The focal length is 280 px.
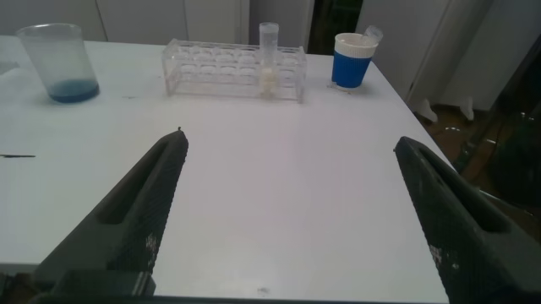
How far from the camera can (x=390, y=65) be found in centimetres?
157.2

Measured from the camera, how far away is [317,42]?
8.635ft

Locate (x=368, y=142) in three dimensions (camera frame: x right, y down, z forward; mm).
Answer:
(151, -19, 411)

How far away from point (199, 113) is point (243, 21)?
76.6 centimetres

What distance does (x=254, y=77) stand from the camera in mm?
475

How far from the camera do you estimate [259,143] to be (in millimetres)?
395

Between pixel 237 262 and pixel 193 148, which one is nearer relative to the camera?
pixel 237 262

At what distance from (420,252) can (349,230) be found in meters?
0.073

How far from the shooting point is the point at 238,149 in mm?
381

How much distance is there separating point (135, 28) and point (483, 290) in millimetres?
1569

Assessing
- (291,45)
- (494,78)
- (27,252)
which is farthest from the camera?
(494,78)

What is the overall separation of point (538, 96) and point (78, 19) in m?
2.237

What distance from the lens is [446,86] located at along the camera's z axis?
183.6 centimetres

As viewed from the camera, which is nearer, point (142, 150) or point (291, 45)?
point (142, 150)

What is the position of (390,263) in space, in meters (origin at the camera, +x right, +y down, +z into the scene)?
(0.119, 0.106, 0.266)

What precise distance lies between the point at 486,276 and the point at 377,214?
25.4 cm

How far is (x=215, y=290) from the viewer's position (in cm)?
23.6

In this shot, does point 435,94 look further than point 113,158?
Yes

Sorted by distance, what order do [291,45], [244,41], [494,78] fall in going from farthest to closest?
[494,78] → [291,45] → [244,41]

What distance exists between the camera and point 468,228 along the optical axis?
76 mm

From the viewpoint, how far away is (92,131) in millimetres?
392

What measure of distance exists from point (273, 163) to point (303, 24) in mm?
983

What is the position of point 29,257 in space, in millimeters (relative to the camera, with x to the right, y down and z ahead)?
(-217, 94, 246)
